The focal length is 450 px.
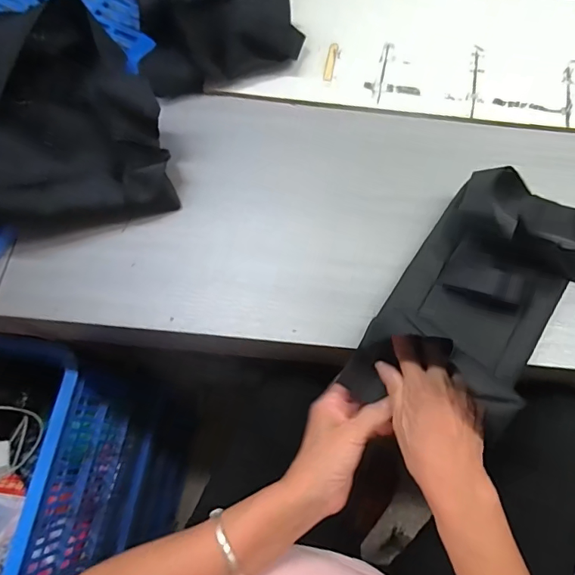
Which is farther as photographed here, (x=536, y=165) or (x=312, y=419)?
(x=536, y=165)

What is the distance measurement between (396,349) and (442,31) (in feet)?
1.400

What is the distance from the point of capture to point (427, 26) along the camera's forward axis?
0.567 metres

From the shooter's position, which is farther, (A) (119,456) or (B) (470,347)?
(A) (119,456)

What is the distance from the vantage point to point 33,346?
26.97 inches

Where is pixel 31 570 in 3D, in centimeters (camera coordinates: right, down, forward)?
(-32.0, 35.9, 60.9)

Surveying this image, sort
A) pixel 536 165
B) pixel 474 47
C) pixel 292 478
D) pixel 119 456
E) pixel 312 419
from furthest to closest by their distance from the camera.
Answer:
1. pixel 119 456
2. pixel 474 47
3. pixel 536 165
4. pixel 312 419
5. pixel 292 478

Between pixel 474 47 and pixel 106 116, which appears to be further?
pixel 474 47

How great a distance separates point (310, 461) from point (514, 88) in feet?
1.612

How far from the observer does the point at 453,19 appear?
22.28 inches

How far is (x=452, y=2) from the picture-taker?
0.575 meters

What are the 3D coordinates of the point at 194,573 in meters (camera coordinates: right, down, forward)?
(-0.070, 0.226, 0.367)

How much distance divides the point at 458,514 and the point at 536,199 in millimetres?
336

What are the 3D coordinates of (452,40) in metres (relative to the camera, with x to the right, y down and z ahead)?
(0.216, -0.318, 0.555)

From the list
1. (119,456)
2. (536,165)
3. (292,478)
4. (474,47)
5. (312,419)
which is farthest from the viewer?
(119,456)

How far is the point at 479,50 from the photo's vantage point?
1.789 ft

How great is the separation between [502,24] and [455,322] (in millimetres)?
415

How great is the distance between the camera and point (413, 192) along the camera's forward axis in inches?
19.82

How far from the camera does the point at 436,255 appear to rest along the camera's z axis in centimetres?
43.9

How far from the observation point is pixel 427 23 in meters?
0.568

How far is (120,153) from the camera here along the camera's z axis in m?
0.496

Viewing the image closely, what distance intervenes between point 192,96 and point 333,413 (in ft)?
1.365

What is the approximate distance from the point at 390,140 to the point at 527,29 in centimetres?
24.4
